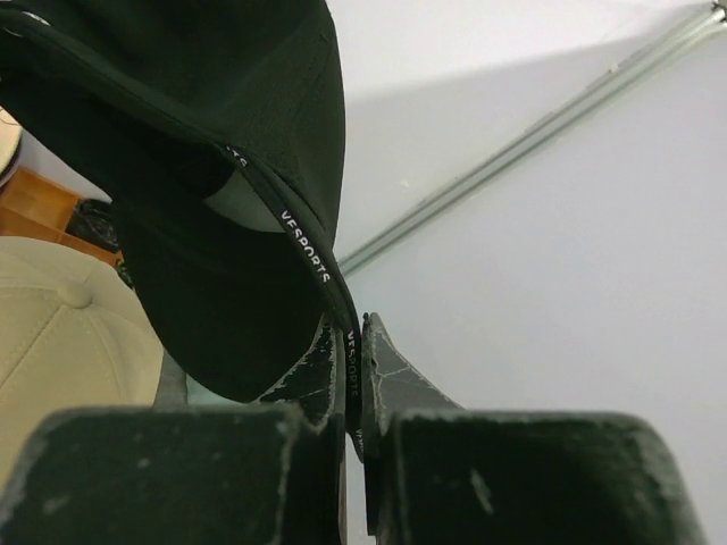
Query: Is distance camera to pixel (437, 108) smaller than 20 in?
Result: no
Query: Is distance camera to pixel (357, 187) smaller than 40 in?
Result: yes
Query: Is distance camera to pixel (64, 367) smaller than 11 in?
Result: yes
Query: Is distance camera to pixel (131, 439) smaller than 2 in?
Result: yes
